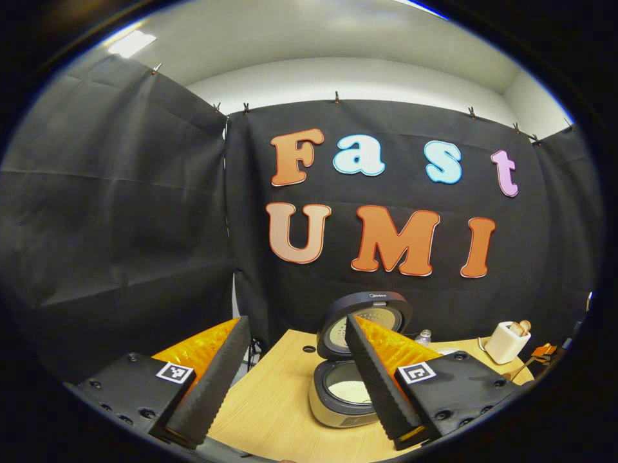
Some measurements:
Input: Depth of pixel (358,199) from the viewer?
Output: 0.883 m
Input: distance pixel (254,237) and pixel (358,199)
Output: 0.575 m
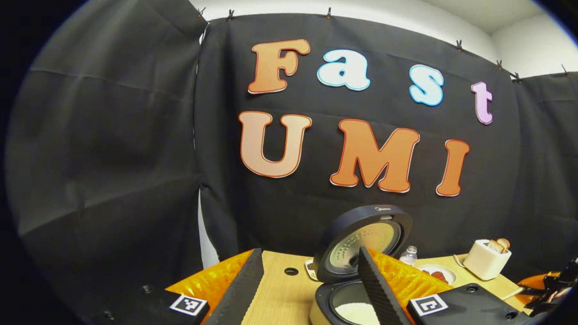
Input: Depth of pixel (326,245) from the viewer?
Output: 0.375 m
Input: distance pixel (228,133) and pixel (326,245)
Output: 0.771 m
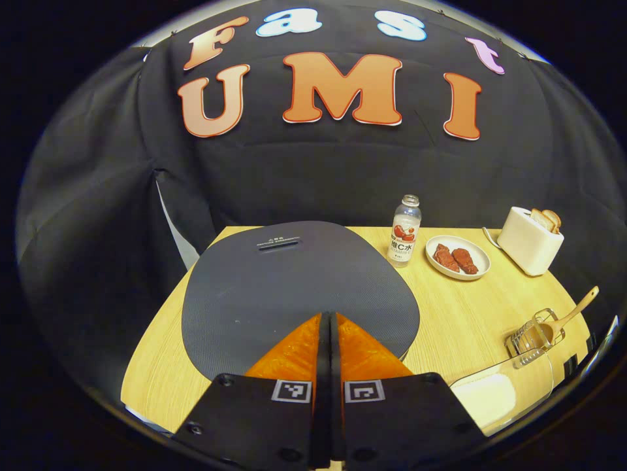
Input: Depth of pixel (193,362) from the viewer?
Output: 0.117 m
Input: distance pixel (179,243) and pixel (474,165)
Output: 1.345 m
